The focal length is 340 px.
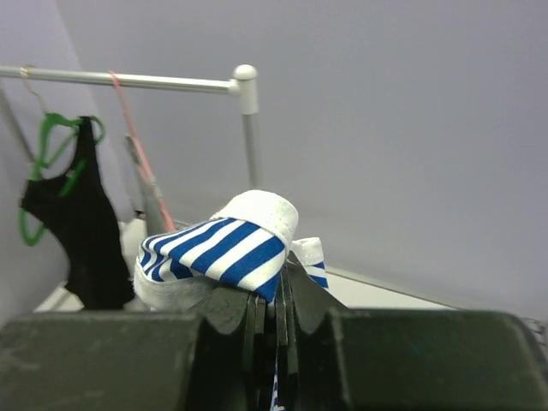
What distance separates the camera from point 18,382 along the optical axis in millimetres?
29

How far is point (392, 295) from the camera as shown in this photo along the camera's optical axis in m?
0.834

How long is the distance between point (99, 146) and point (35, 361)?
41.64 inches

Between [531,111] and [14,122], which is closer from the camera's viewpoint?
[531,111]

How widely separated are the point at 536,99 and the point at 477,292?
471 mm

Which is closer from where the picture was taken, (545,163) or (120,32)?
(545,163)

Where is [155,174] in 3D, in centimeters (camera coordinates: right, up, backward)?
(-34.9, 9.0, -100.7)

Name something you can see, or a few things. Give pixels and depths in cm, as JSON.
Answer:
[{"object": "striped cloth", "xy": [223, 248], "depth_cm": 10.3}]

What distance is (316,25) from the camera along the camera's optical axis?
23.14 inches

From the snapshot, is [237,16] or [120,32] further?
[120,32]

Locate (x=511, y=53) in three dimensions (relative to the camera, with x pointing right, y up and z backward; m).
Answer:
(0.367, 0.231, -0.511)

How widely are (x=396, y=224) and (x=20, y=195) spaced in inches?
34.33

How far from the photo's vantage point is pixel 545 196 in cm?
61.6

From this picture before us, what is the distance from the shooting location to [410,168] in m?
0.685

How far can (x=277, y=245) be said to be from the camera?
111mm

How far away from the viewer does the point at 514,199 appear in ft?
2.105

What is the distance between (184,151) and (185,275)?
846mm

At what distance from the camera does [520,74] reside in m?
0.524
